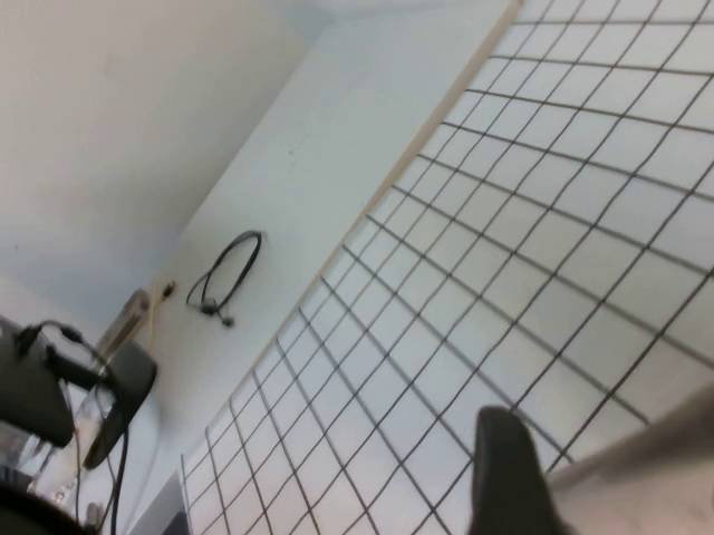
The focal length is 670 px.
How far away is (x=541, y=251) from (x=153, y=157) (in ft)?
2.635

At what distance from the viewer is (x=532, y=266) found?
467mm

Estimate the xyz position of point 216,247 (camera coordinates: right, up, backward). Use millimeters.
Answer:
(-190, 41, -973)

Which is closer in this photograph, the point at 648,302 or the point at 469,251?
the point at 648,302

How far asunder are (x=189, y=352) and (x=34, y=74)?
19.33 inches

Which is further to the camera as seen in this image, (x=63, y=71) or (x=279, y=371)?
(x=63, y=71)

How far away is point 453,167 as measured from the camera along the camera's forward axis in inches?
24.40

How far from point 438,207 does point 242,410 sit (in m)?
0.274

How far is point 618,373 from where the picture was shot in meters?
0.366

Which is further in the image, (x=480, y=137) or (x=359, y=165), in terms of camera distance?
(x=359, y=165)

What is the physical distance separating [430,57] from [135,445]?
0.571 m

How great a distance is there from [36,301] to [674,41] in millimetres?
998

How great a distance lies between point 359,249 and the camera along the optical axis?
66.4cm

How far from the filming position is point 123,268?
3.788ft

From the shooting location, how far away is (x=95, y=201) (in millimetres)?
1092

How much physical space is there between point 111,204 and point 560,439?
91.4 cm

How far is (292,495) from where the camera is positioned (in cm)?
52.7

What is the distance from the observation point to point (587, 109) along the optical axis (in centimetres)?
52.2

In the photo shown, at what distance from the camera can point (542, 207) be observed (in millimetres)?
494

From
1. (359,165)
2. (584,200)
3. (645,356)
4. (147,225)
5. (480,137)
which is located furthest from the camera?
(147,225)

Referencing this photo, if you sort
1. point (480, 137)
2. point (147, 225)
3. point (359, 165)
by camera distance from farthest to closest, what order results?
1. point (147, 225)
2. point (359, 165)
3. point (480, 137)

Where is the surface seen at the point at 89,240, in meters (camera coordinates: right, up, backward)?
(-0.425, 0.059, -1.112)

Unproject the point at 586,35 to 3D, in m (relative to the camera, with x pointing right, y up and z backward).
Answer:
(0.204, 0.206, -0.578)
